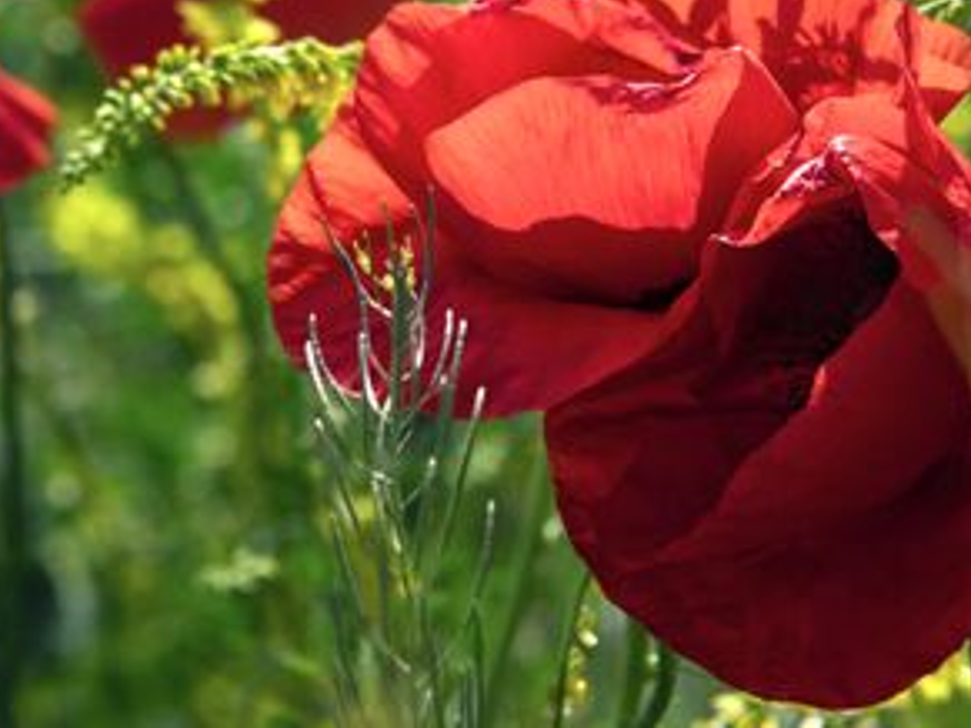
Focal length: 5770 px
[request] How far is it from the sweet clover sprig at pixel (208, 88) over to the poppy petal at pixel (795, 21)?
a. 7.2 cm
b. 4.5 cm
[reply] a
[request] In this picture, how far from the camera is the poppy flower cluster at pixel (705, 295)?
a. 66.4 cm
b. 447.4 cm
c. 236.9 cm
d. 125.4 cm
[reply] a
